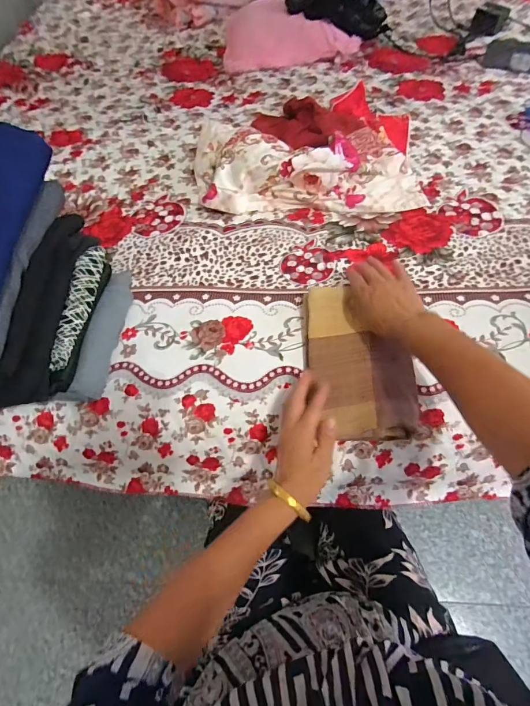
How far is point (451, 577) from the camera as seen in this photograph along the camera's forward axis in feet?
2.478

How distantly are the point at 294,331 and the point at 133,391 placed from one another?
0.783 feet

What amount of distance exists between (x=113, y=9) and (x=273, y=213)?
1106 millimetres

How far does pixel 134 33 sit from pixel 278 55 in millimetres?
490

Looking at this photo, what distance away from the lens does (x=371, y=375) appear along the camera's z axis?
17.62 inches

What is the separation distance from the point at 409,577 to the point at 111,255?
0.654 metres

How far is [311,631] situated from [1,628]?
78.8 centimetres

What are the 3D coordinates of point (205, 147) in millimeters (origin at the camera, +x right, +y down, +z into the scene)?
(-115, -398, 675)

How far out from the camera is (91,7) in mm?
1139

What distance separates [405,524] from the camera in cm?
80.5

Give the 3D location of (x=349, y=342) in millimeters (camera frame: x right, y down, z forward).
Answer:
(114, -15, 475)

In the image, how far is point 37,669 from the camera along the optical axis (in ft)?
2.302

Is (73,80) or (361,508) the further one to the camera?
(73,80)

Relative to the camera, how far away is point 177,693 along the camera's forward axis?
0.285m

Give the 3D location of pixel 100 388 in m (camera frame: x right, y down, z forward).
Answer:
(-0.224, 0.048, 0.474)

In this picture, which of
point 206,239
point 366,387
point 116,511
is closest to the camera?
point 366,387

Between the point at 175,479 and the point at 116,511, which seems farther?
the point at 116,511

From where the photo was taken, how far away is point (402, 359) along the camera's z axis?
463 millimetres

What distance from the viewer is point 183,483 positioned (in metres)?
0.492

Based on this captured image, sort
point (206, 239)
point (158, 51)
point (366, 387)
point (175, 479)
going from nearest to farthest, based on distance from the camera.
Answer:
point (366, 387) < point (175, 479) < point (206, 239) < point (158, 51)

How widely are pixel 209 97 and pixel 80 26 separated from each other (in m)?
0.637

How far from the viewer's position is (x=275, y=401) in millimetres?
458
